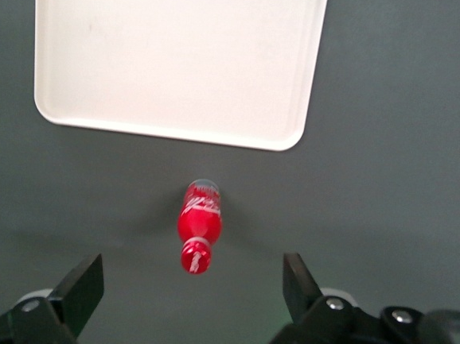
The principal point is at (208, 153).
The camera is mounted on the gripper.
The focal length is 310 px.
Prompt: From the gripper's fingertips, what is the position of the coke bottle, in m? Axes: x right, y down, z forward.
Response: (-0.001, 0.023, 0.170)

